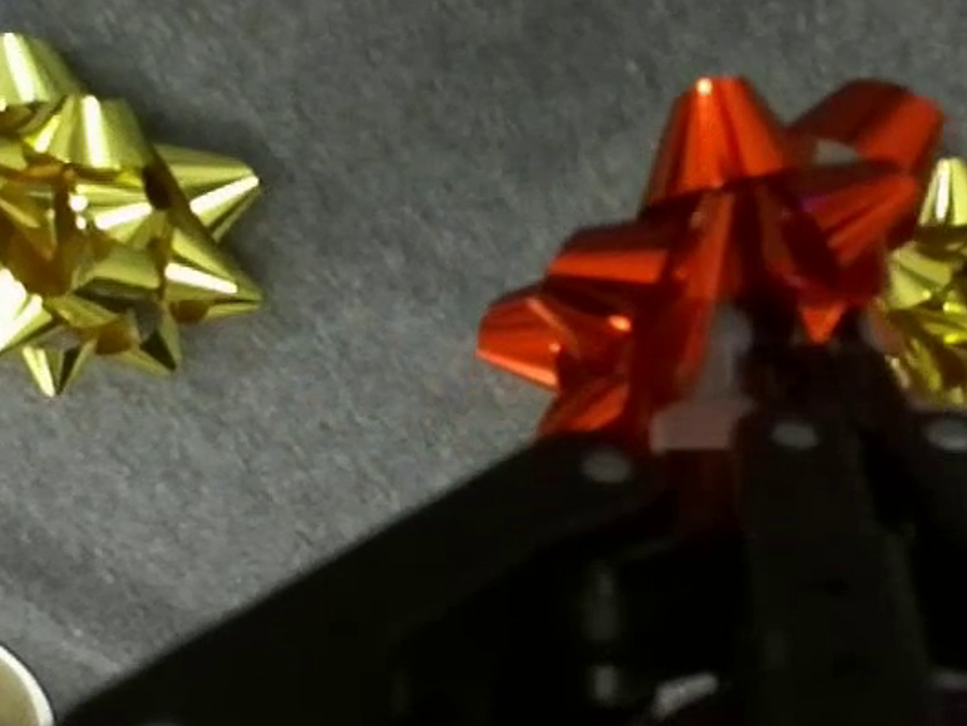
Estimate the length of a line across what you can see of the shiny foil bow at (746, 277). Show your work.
True span ≈ 2.9 cm
Endpoints: (647, 189), (819, 342)
Span in the image = √((819 - 647)² + (342 - 189)²) = 230 px
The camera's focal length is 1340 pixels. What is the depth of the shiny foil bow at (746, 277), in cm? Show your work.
Distance from the camera = focal length · true span / span in the image = 1340 · 2.9 / 230 = 16.9 cm
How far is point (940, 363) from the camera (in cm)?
26.0
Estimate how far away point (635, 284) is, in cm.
16.3
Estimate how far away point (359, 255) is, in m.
0.270
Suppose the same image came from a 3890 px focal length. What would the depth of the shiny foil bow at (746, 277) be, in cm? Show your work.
Distance from the camera = focal length · true span / span in the image = 3890 · 2.9 / 230 = 49.0 cm
